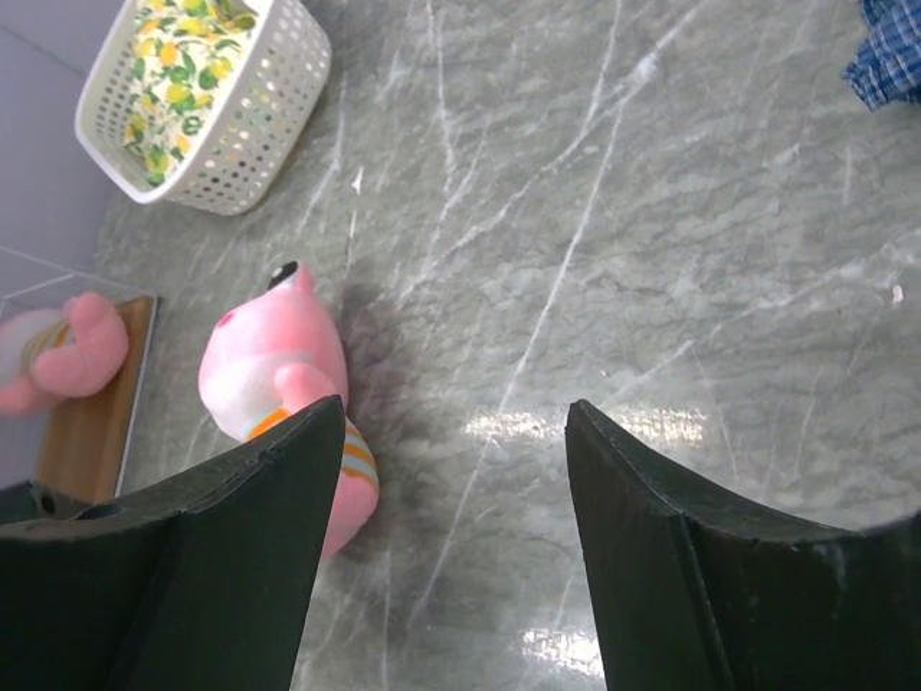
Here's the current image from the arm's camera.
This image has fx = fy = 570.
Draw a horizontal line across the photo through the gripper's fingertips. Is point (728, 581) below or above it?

below

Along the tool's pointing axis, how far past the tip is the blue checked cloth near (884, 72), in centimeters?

approximately 12.6 cm

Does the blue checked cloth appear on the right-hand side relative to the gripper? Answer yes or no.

yes

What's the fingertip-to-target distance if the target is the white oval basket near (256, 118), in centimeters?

approximately 41.6 cm

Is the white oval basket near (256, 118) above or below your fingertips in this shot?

above

